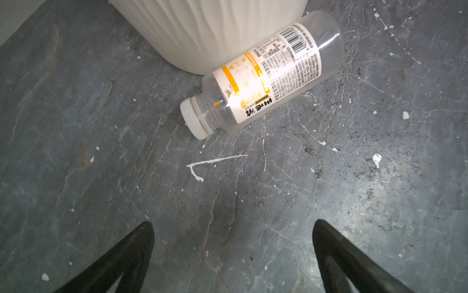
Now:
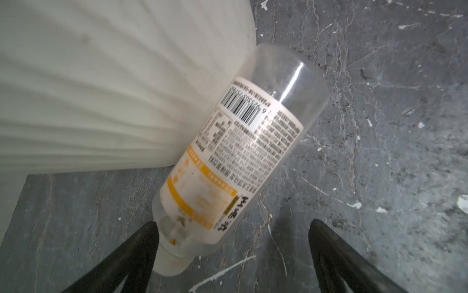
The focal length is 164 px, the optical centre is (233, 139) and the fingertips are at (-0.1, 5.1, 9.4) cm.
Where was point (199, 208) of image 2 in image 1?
[243, 90]
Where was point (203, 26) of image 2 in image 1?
out of view
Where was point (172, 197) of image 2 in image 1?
[226, 77]
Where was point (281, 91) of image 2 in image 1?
[321, 43]
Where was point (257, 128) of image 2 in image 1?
[299, 57]
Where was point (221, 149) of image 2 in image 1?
[272, 59]
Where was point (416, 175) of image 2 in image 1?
[360, 137]
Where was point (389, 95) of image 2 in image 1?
[367, 89]
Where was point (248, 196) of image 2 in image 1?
[272, 100]
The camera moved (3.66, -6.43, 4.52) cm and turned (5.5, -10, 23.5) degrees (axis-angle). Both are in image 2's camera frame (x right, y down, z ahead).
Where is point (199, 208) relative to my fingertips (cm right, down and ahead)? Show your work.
In image 1: (243, 90)
Lens distortion: small, but non-square pixels can throw off triangulation
Depth ≈ 8.9 cm
Right of the camera ≈ -1.9 cm
Down from the camera ≈ 3.5 cm
From the fingertips = (right, down, depth) - fingertips = (-1.9, 3.5, 8.9) - (-0.1, 5.1, 9.4) = (-1.8, -1.6, -0.5) cm
Between the fingers? maybe
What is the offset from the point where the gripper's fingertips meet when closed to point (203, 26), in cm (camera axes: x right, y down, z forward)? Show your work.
In image 1: out of view, so can't triangulate
Depth ≈ 7.7 cm
Right of the camera ≈ -1.4 cm
Down from the camera ≈ -5.0 cm
From the fingertips = (right, down, depth) - fingertips = (-1.4, -5.0, 7.7) - (-0.1, 5.1, 9.4) = (-1.3, -10.1, -1.7) cm
Between the fingers? no
